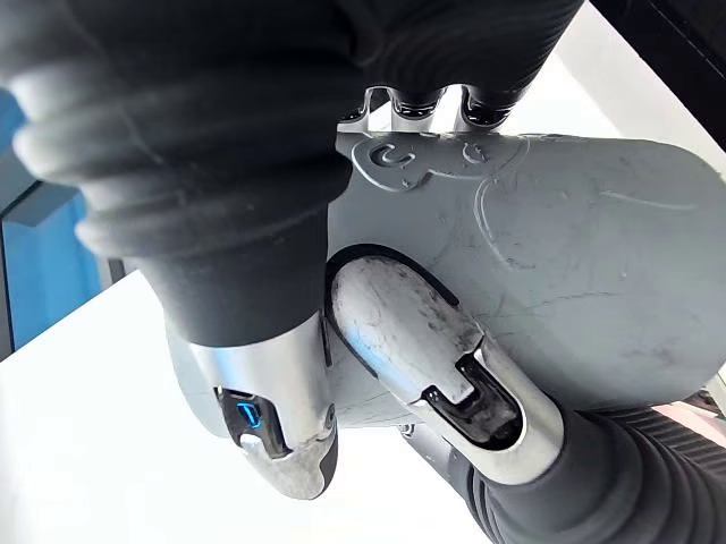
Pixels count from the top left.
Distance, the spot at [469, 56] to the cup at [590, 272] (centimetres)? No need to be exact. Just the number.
6
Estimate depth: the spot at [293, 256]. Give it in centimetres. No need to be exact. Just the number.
6
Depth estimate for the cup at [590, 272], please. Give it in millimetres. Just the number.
92
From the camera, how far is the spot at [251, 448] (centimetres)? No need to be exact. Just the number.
7
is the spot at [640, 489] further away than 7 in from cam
No
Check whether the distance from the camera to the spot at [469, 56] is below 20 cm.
Yes
